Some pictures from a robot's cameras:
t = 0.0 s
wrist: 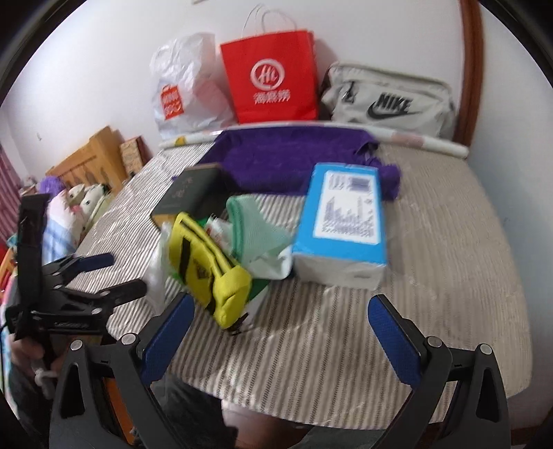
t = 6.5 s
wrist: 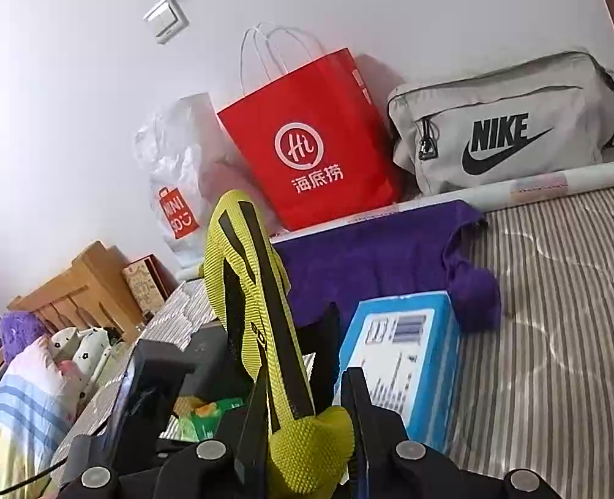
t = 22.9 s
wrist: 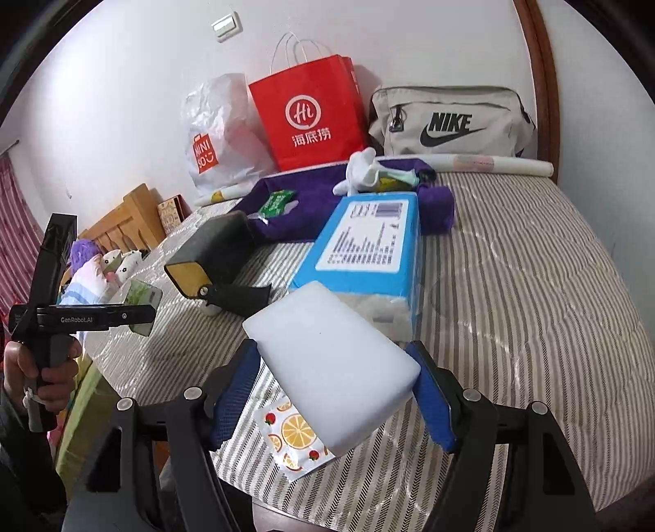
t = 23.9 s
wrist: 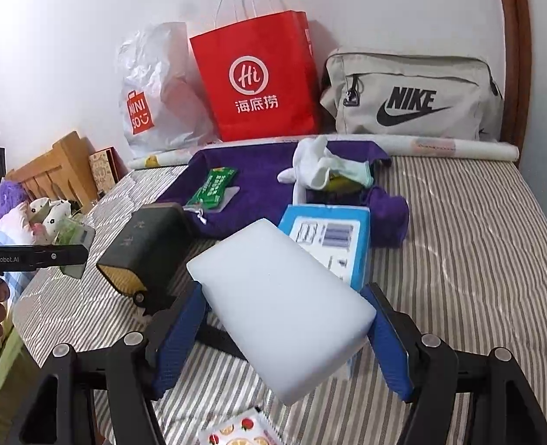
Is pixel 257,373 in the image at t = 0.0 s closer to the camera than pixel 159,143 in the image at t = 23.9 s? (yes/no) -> Yes.
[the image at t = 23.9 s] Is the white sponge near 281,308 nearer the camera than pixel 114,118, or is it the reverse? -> white sponge near 281,308
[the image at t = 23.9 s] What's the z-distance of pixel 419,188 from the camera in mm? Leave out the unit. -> 357
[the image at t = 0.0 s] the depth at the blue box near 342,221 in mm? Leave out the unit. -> 209
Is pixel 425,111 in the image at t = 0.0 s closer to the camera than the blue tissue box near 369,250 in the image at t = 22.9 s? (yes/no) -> No.
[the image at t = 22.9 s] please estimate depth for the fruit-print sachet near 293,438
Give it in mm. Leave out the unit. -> 153
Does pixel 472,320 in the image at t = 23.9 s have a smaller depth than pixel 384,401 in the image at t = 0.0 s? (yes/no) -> No.
